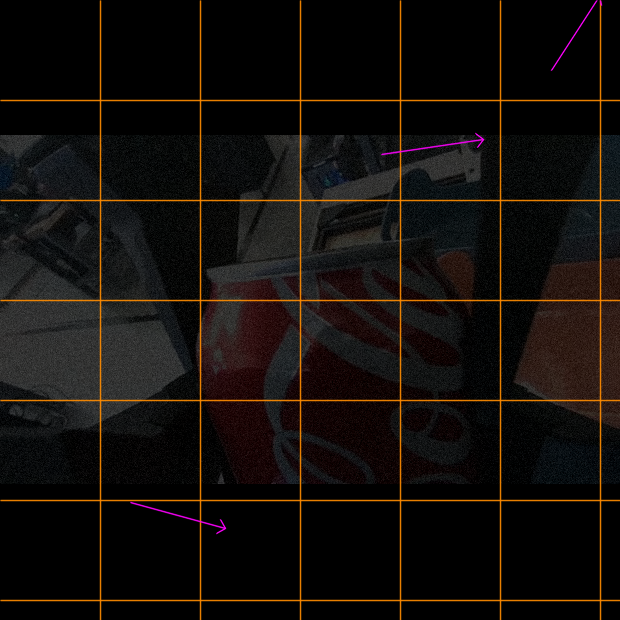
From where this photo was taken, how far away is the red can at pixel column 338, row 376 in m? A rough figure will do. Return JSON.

{"value_m": 0.06}

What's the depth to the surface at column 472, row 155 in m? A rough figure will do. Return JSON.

{"value_m": 0.59}

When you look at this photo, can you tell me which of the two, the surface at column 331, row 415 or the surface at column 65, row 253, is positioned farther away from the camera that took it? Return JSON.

{"value": "surface at column 65, row 253"}

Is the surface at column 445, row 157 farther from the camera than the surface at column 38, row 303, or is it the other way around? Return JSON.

{"value": "surface at column 38, row 303"}

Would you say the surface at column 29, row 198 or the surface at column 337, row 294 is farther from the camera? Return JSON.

{"value": "surface at column 29, row 198"}

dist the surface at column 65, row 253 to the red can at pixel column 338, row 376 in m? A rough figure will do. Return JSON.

{"value_m": 3.58}

